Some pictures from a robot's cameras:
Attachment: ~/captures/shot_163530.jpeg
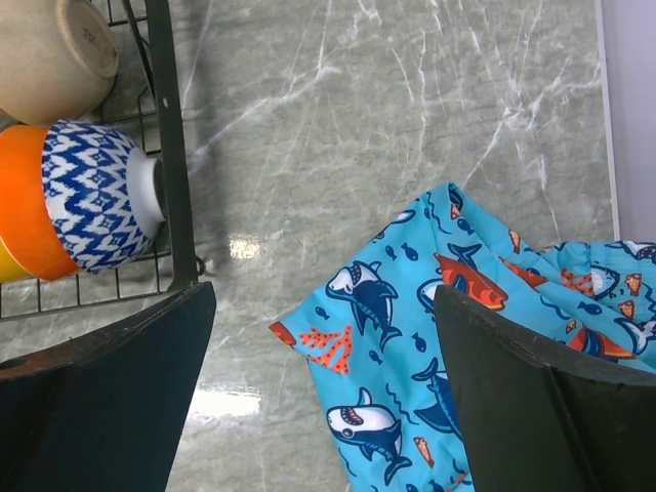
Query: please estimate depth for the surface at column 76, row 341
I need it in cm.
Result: 9.2 centimeters
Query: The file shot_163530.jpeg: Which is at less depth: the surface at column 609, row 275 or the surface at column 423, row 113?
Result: The surface at column 609, row 275
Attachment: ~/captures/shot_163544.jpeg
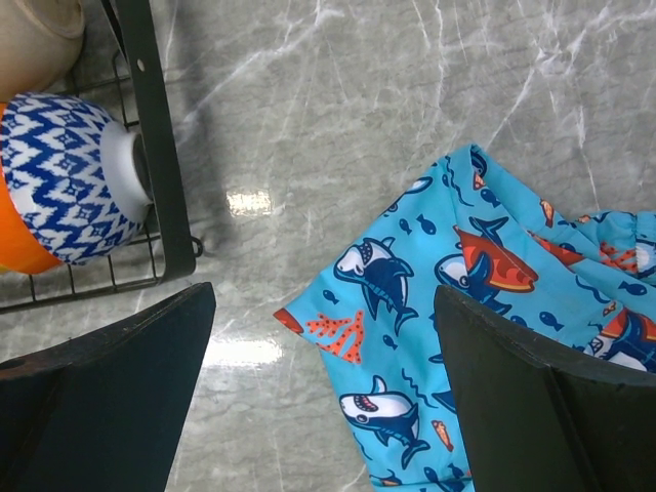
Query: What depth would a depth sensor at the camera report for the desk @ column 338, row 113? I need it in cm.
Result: 32.2 centimeters
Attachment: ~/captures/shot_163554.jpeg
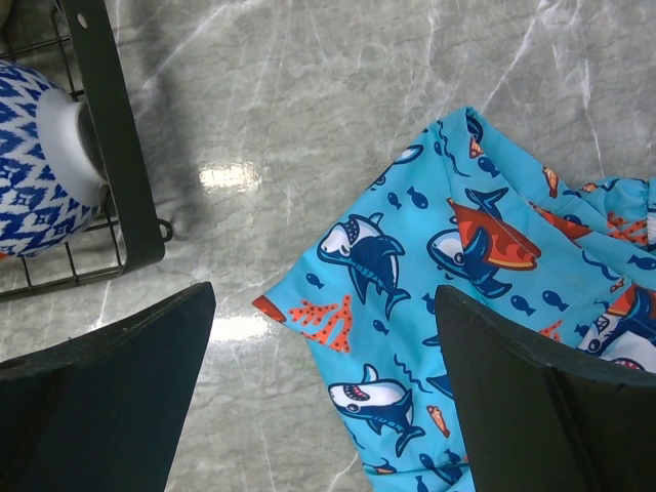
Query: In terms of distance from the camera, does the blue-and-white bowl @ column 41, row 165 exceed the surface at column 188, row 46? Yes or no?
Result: No
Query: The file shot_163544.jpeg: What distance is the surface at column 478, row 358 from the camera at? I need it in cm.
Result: 10.2 centimeters
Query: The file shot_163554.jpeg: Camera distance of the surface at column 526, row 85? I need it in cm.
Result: 27.9 centimeters
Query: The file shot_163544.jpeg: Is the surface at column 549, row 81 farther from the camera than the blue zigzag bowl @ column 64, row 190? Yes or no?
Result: Yes
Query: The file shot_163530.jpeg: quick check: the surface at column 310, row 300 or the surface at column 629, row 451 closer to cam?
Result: The surface at column 629, row 451
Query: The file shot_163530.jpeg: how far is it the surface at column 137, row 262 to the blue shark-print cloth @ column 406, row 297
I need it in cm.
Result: 24.3 centimeters
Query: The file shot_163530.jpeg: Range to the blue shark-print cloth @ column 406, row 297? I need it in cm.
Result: 34.6 centimeters
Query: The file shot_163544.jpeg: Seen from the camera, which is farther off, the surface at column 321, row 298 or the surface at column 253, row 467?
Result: The surface at column 253, row 467
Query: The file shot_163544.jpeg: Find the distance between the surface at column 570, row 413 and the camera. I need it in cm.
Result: 6.2 centimeters
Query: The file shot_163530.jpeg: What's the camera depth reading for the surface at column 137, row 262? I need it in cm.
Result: 36.5 centimeters
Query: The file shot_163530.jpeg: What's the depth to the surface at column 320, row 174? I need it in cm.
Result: 36.7 centimeters
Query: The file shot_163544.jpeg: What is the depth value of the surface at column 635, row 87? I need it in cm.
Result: 30.2 centimeters
